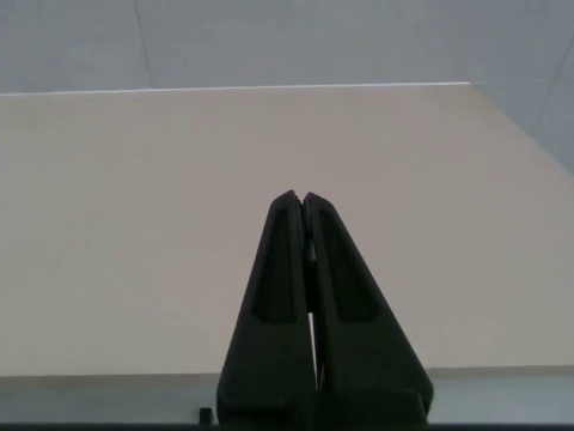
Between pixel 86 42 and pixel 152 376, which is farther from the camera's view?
pixel 86 42

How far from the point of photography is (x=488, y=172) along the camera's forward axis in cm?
53.0

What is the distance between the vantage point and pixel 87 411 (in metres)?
0.33

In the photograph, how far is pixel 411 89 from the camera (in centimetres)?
71.5

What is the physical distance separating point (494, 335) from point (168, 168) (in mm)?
422

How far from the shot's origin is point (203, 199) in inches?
18.84

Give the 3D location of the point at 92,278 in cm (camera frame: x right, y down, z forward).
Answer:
(-19.8, 6.4, 39.1)

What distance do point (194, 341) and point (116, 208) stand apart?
8.34 inches

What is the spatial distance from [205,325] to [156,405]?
75 mm

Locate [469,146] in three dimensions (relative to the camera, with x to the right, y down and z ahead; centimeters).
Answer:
(26.5, -10.0, 57.7)

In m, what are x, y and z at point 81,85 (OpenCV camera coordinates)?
(-0.398, -0.251, 0.741)

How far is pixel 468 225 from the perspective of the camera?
45.2cm

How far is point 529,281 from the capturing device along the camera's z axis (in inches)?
15.49

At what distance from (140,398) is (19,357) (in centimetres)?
11.7

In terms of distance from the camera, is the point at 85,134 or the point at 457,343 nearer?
the point at 457,343

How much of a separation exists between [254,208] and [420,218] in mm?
195

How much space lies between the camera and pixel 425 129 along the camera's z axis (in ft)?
2.00

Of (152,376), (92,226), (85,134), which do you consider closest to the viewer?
(152,376)

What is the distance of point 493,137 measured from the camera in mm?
598

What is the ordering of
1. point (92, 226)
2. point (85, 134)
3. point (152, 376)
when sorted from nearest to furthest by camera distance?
point (152, 376) < point (92, 226) < point (85, 134)

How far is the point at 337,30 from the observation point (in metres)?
0.69

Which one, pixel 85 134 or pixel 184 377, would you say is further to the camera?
pixel 85 134

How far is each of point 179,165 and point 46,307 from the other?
241mm
